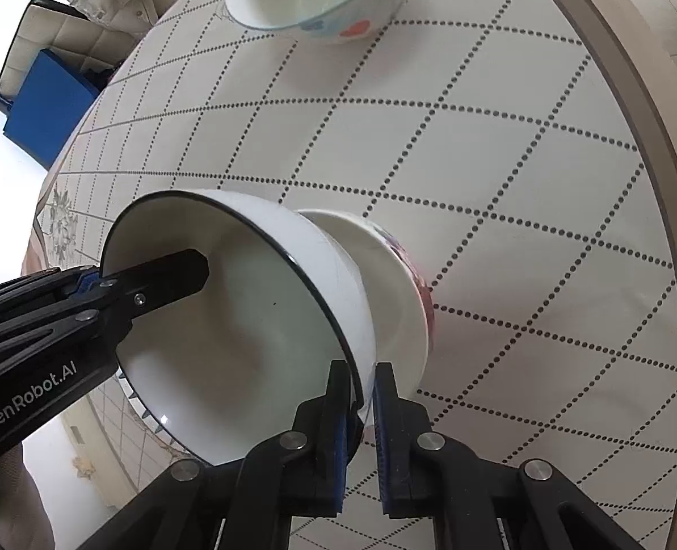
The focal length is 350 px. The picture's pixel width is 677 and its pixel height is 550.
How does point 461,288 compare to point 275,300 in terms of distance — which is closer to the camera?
point 275,300

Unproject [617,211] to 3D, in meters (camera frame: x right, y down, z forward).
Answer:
(0.139, -0.033, 0.133)

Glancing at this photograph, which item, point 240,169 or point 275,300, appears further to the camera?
point 240,169

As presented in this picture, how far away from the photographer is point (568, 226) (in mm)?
147

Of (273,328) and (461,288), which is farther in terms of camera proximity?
(461,288)

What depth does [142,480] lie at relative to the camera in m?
0.440

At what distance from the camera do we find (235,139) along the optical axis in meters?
0.231

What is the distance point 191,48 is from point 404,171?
227 millimetres

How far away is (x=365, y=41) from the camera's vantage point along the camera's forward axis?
178 mm

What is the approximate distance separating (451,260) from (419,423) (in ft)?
0.367

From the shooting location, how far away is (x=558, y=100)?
0.449ft

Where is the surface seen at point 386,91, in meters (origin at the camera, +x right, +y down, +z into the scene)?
(0.026, -0.104, 0.178)

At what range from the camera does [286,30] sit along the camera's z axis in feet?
0.456

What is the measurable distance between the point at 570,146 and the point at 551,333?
0.098 metres

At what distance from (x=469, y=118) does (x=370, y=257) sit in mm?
95

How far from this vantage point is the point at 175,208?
0.116 m

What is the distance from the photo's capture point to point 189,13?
0.239m
